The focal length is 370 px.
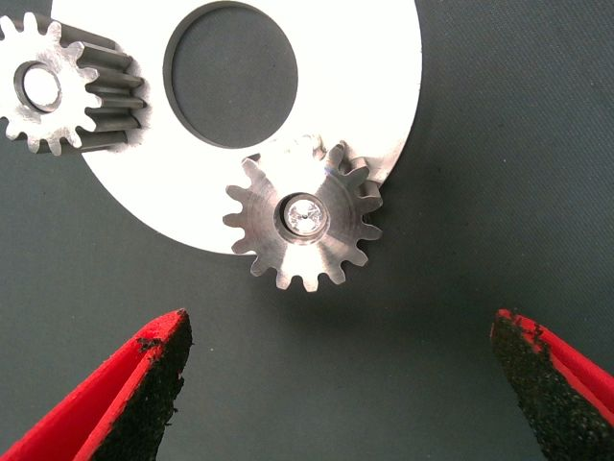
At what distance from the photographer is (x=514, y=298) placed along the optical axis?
155mm

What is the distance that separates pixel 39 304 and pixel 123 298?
4.4cm

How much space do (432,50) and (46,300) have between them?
0.661 ft

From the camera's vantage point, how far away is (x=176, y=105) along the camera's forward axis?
0.471ft

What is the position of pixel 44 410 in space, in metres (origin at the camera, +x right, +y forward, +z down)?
(-0.141, 0.192, 0.097)

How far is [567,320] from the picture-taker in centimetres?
15.5

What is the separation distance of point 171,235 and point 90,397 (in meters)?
0.09

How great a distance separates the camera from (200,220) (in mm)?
152

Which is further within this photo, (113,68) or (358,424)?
(358,424)

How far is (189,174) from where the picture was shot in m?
0.15

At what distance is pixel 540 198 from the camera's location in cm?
14.4

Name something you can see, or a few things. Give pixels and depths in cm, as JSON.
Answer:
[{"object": "larger gear", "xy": [302, 223], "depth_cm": 12.4}, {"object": "round silver plate", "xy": [374, 85], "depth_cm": 13.2}]

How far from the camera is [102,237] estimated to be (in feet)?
0.53

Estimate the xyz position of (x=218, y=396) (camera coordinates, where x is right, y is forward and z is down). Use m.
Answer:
(-0.046, 0.180, 0.084)

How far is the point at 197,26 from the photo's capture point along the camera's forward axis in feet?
0.45

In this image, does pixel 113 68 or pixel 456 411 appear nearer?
pixel 113 68

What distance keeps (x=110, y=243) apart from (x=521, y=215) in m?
0.17

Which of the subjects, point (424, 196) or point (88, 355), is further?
point (88, 355)
